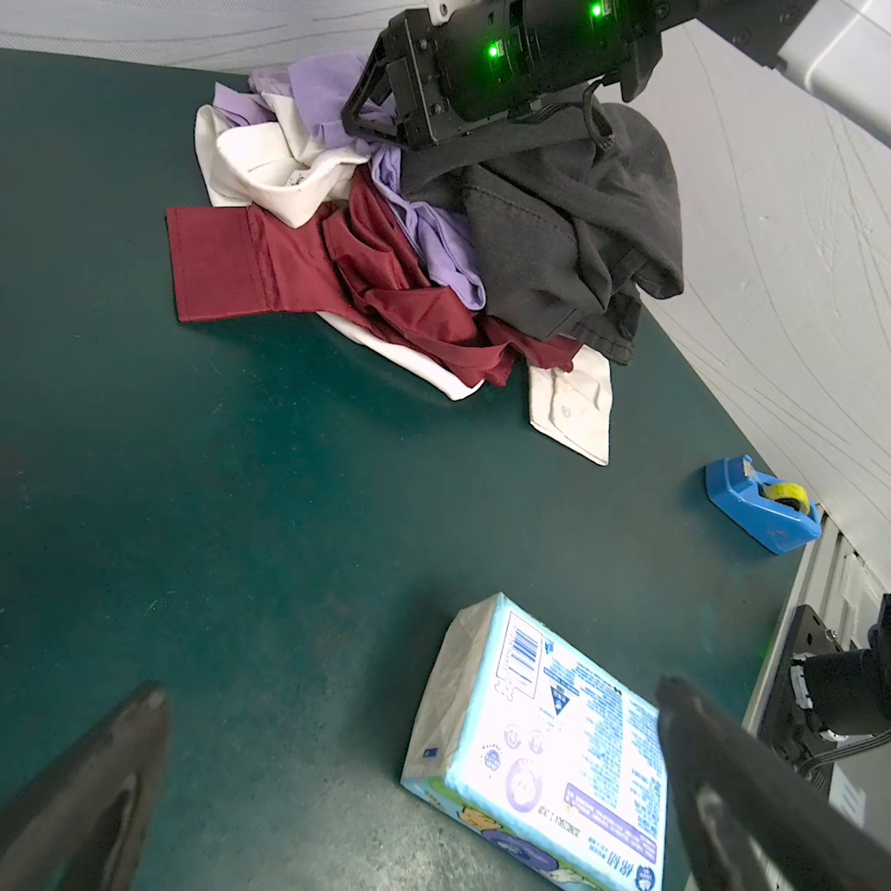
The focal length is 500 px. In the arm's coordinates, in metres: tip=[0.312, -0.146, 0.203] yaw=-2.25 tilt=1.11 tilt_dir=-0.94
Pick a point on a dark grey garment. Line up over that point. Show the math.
Dark grey garment: at (572, 211)
Spot straight below the gripper: (217, 763)
Gap right in the picture: about 0.171 m
Gap up in the picture: about 0.339 m
Picture right, in the arm's axes = (cos(yaw), sin(yaw)) = (cos(-2.25), sin(-2.25)) = (-0.628, -0.778)
Picture up, in the arm's axes = (-sin(yaw), cos(yaw)) = (0.778, -0.628)
Move = gap right * picture right + gap up * picture up = 0.171 * (-0.628, -0.778) + 0.339 * (0.778, -0.628) = (0.156, -0.346) m
Target = tip + move = (0.312, -0.146) + (0.156, -0.346) = (0.468, -0.492) m
Length of the move = sqrt(0.156^2 + (-0.346)^2) = 0.380 m
Lined up already (within 0.02 m)? 0.380 >= 0.02, so no
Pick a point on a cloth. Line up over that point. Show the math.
Cloth: at (572, 397)
Spot straight below the gripper: (217, 763)
Gap right in the picture: about 0.281 m
Gap up in the picture: about 0.295 m
Picture right, in the arm's axes = (cos(yaw), sin(yaw)) = (cos(-2.25), sin(-2.25)) = (-0.628, -0.778)
Picture up, in the arm's axes = (-sin(yaw), cos(yaw)) = (0.778, -0.628)
Move = gap right * picture right + gap up * picture up = 0.281 * (-0.628, -0.778) + 0.295 * (0.778, -0.628) = (0.053, -0.404) m
Target = tip + move = (0.312, -0.146) + (0.053, -0.404) = (0.365, -0.550) m
Length of the move = sqrt(0.053^2 + (-0.404)^2) = 0.407 m
Lined up already (within 0.02 m)? 0.407 >= 0.02, so no
